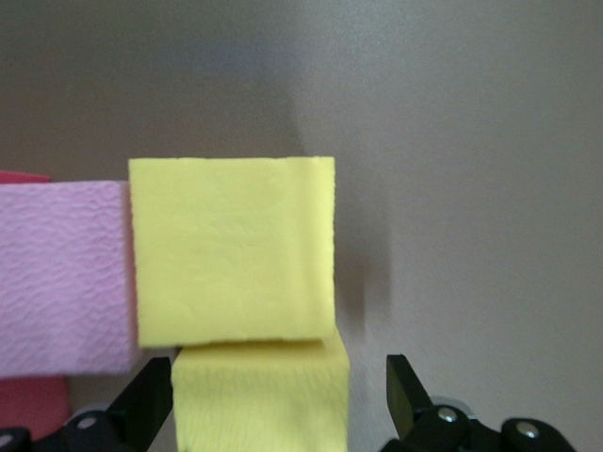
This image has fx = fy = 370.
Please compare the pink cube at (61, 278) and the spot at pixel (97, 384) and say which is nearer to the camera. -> the pink cube at (61, 278)
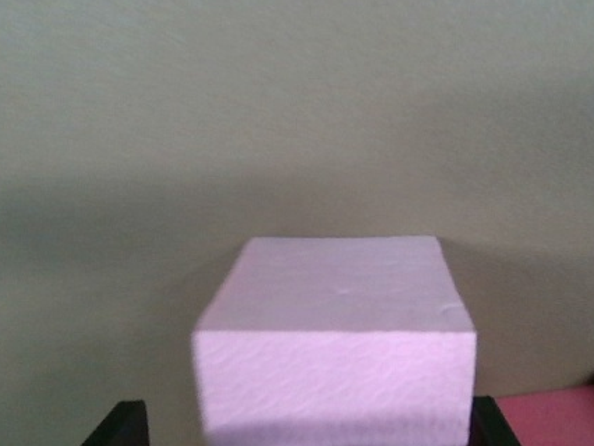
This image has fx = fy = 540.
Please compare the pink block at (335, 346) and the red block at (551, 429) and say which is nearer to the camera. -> the pink block
